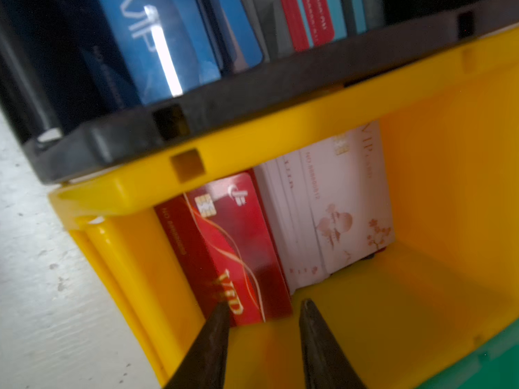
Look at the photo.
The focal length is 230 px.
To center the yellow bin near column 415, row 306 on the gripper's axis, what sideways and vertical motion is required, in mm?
right 79, down 21
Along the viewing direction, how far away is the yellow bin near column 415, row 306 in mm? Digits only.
121
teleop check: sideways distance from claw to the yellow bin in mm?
right 79
